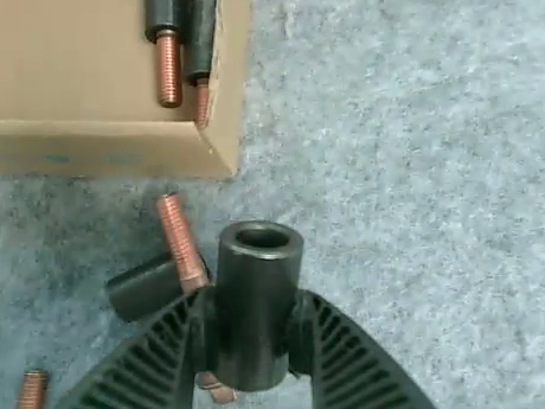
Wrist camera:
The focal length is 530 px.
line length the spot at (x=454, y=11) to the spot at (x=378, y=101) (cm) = 5
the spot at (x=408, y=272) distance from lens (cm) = 19
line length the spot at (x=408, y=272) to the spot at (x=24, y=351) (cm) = 15
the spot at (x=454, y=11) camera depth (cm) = 21
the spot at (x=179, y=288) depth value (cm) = 19
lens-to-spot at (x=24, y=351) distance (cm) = 21
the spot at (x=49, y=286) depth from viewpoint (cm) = 22
